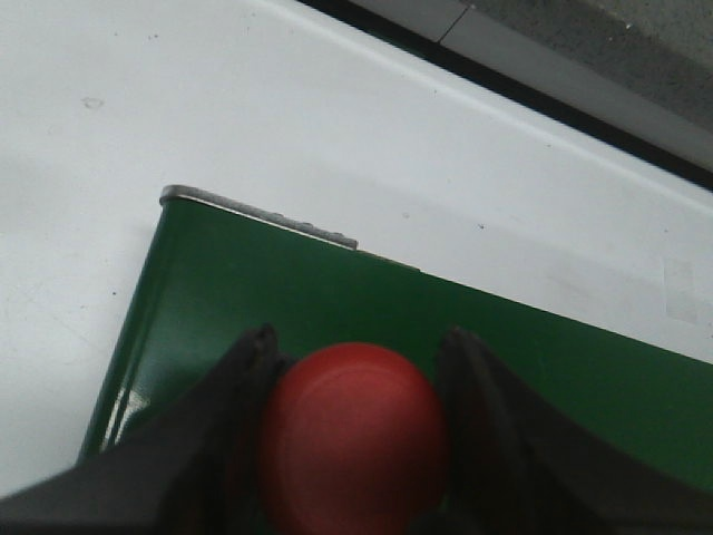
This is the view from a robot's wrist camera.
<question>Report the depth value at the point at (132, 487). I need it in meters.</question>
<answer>0.064 m</answer>
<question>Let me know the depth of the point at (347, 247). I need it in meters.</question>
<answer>0.232 m</answer>
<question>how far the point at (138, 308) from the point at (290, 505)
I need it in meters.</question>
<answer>0.123 m</answer>
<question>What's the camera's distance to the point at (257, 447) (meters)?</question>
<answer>0.104 m</answer>
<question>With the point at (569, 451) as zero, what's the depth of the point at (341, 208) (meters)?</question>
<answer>0.241 m</answer>
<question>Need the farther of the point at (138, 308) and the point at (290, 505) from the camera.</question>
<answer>the point at (138, 308)</answer>
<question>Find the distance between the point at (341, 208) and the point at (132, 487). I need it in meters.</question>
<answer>0.257 m</answer>
